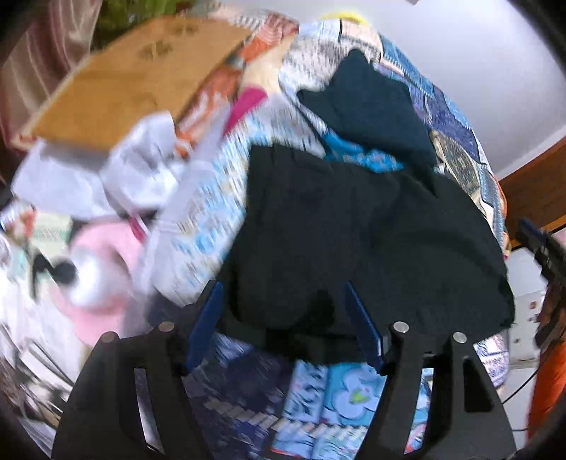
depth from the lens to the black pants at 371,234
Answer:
Looks like 0.204 metres.
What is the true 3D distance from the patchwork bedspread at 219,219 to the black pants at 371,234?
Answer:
About 0.146 metres, straight-line.
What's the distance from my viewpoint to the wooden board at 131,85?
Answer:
Approximately 0.244 metres.
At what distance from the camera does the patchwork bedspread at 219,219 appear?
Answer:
Roughly 0.186 metres.
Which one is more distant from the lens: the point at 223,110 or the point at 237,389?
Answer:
The point at 223,110 is the more distant one.
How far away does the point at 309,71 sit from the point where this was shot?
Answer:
Roughly 0.357 metres from the viewpoint.
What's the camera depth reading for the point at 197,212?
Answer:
The point at 197,212 sits about 0.190 metres away.
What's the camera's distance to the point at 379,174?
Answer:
I'd estimate 0.250 metres.
